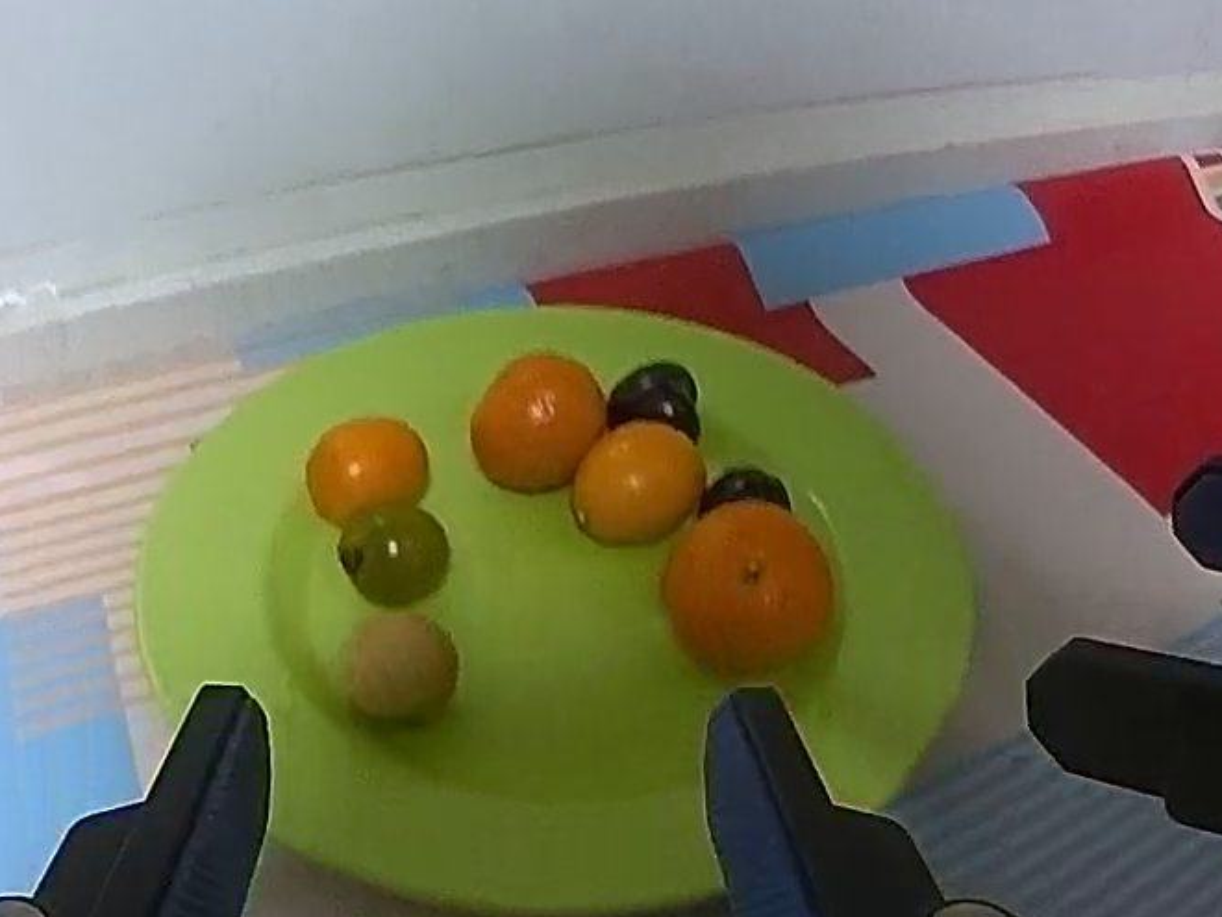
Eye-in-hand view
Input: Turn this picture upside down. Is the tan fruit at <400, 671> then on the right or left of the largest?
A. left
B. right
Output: B
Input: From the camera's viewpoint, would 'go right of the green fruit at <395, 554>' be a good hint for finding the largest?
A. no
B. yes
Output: B
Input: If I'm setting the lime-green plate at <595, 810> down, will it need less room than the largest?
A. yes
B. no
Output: B
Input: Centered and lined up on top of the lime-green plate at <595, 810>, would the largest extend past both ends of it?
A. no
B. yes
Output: A
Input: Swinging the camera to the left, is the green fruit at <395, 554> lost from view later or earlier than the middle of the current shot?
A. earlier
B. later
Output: B
